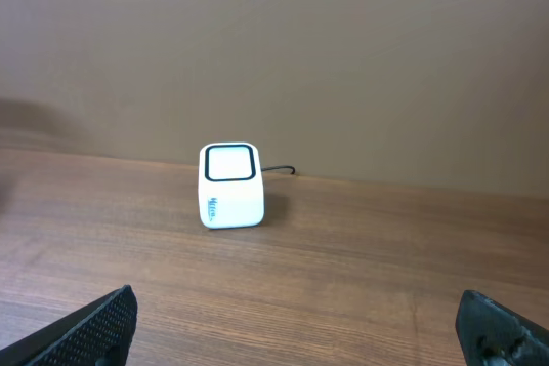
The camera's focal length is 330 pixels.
[request] Quick check: the white scanner wider than 60 millimeters?
a. Yes
b. No
[reply] a.
[request] What's the camera's distance to the white scanner?
a. 459 millimeters
b. 254 millimeters
[reply] a.
